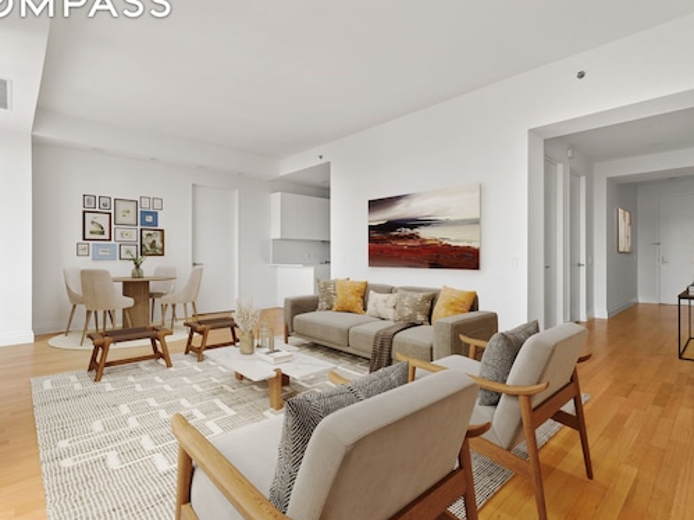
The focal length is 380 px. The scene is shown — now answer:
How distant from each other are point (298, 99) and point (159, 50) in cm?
149

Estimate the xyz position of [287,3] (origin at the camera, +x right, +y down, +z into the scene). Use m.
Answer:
(-0.42, -1.84, 2.75)

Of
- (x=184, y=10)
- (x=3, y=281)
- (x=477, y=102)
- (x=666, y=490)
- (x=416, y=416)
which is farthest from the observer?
(x=3, y=281)

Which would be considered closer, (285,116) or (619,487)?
(619,487)

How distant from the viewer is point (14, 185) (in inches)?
194

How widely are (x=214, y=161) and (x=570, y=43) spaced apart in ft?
17.3

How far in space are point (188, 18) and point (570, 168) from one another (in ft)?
17.1

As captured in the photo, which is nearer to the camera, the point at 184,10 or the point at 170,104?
the point at 184,10

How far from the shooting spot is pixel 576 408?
73.6 inches

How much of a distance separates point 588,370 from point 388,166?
3.29m

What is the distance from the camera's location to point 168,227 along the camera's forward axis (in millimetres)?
6468

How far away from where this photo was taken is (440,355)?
9.84 feet

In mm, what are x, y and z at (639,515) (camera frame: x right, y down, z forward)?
(1251, 1089, 1555)

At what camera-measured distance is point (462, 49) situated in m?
3.30

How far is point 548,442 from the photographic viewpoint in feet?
7.15

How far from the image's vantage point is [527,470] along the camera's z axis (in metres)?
1.51

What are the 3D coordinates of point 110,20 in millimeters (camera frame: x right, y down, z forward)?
(-1784, -1824, 2984)

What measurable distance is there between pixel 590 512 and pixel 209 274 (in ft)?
21.2

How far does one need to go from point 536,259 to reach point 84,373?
452 centimetres

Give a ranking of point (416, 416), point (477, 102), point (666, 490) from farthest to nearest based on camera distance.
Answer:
point (477, 102) → point (666, 490) → point (416, 416)

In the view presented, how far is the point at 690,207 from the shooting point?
7165 millimetres

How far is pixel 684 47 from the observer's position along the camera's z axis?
276 cm

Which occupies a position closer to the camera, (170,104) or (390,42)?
(390,42)
